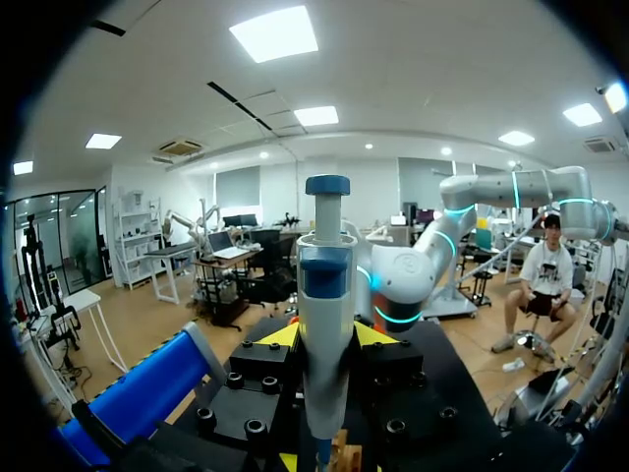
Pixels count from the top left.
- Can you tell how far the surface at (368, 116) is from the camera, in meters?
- 2.770 meters
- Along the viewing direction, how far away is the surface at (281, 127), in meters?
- 3.100 meters
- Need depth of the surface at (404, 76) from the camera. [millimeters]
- 1556 millimeters
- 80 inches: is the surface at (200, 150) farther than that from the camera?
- yes
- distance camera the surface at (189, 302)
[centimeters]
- 247.7 centimeters
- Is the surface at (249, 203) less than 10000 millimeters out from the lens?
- yes
